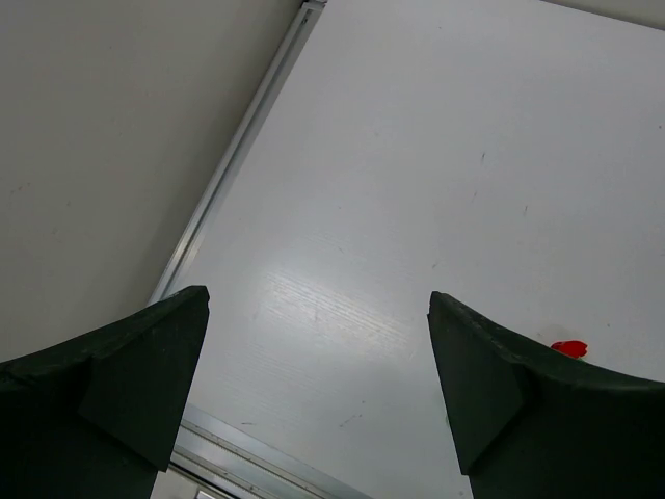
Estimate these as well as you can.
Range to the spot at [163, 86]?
460 millimeters
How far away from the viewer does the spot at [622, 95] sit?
535 millimeters
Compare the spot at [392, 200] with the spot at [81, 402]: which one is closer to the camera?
the spot at [81, 402]
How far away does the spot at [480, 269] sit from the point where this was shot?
496 millimeters
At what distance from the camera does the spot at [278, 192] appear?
550 millimeters
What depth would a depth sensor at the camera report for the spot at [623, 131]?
522 millimeters
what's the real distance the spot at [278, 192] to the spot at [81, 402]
486 millimeters
